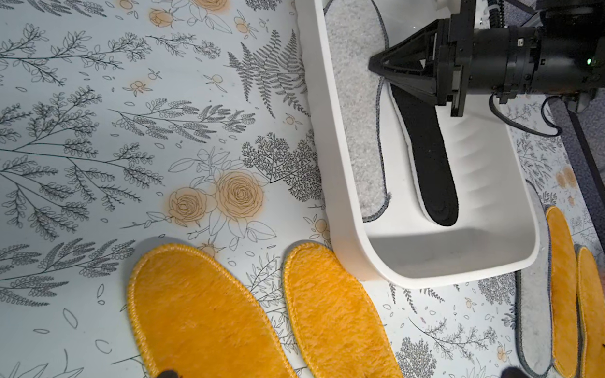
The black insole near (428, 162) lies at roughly 37.2 cm from the camera.
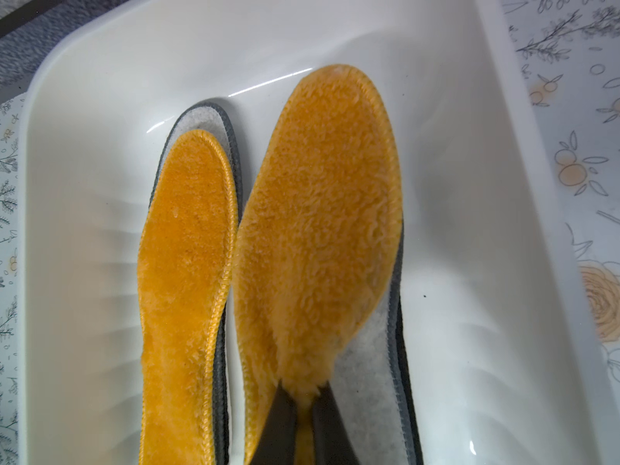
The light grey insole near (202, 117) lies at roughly 18.1 cm from the camera.
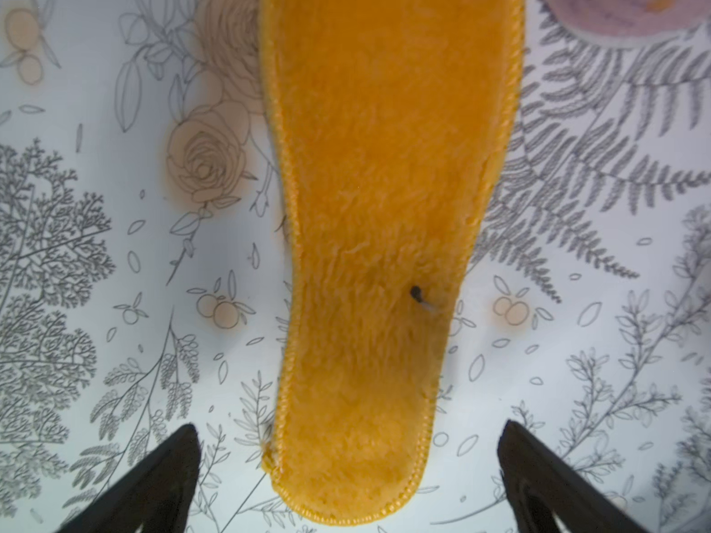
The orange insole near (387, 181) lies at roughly 10.0 cm from the camera.
